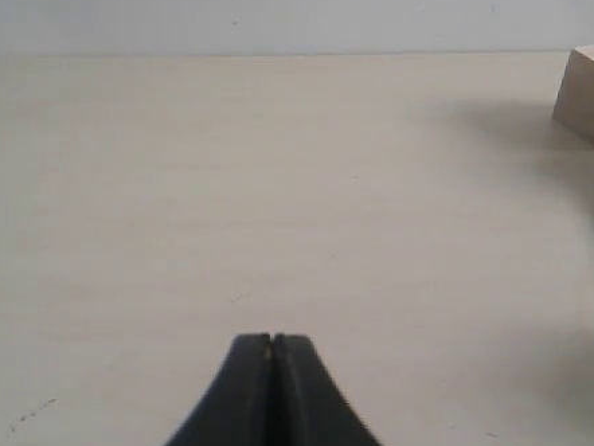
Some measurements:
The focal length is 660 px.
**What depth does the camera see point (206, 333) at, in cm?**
35.4cm.

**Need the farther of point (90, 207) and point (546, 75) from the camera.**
My answer is point (546, 75).

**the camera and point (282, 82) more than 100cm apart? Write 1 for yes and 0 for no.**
0

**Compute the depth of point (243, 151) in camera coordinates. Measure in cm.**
Close to 50.9cm.

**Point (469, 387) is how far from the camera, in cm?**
Roughly 32.9cm.

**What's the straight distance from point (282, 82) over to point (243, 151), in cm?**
That's roughly 12.9cm.

